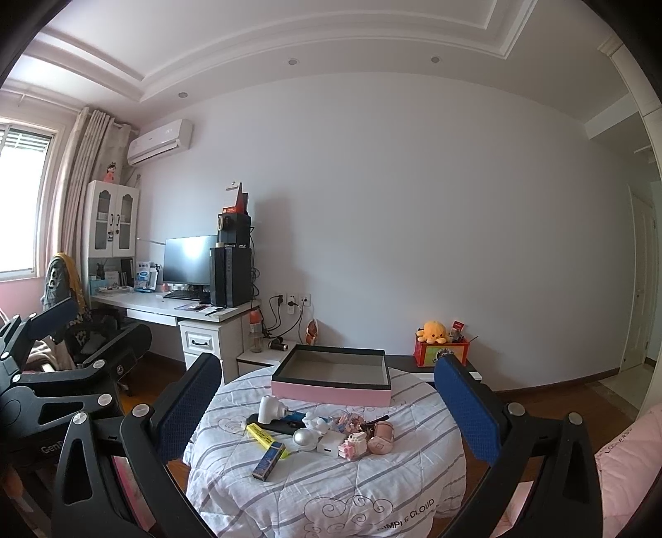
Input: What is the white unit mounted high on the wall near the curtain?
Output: An air conditioner
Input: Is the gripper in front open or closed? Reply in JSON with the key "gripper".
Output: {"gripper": "open"}
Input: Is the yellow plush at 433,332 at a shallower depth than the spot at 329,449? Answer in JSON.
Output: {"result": false}
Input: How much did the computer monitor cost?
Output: I can't tell the monitor's price from a photo.
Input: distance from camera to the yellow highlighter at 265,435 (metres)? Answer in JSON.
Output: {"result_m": 0.40}
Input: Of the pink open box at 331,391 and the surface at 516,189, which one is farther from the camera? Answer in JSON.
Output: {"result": "surface at 516,189"}
